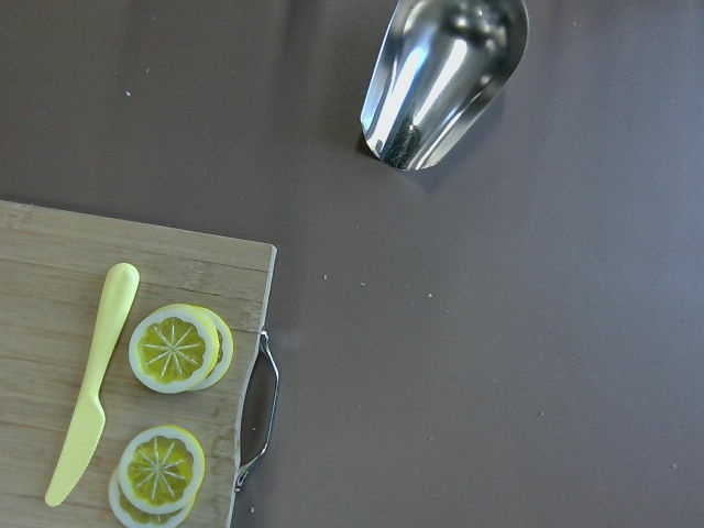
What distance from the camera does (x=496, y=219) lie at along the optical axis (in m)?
0.391

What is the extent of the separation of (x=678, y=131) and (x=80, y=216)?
458 mm

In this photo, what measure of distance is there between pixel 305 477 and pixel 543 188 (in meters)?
0.283

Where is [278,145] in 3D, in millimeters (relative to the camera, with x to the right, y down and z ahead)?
(-57, -89, 389)

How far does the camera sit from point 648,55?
40.3cm

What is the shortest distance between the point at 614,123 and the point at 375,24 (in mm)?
203

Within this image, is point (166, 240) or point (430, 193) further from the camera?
point (430, 193)

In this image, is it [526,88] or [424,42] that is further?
[526,88]

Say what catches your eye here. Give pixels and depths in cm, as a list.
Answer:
- steel scoop [440, 78]: 37.2 cm

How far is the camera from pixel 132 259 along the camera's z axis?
36.3cm

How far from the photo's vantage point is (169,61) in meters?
0.391

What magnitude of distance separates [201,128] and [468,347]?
0.262m

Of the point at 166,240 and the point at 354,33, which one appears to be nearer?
the point at 166,240

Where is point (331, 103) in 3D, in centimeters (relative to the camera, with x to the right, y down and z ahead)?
(-1.7, -12.2, 39.3)

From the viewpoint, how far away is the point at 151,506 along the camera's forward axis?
1.116 ft

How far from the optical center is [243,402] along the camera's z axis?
0.369 metres

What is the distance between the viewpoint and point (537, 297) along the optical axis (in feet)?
1.274

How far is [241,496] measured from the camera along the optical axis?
37.0 cm
